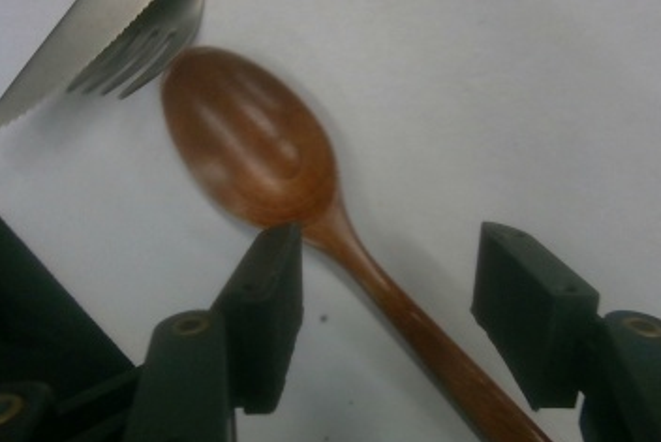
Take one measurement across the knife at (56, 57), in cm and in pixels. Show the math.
Real size ≈ 1.3 cm
Edge pixels: (43, 44), (73, 74)
Size in pixels = √((73 − 43)² + (74 − 44)²) = 42 px
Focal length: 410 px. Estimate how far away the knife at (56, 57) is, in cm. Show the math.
Distance = focal length × real size ÷ size in pixels = 410 × 1.3 ÷ 42 = 12.7 cm
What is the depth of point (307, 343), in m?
0.135
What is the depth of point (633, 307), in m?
0.136
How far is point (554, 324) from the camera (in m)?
0.069
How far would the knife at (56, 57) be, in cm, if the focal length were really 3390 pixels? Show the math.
Distance = focal length × real size ÷ size in pixels = 3390 × 1.3 ÷ 42 = 104.9 cm
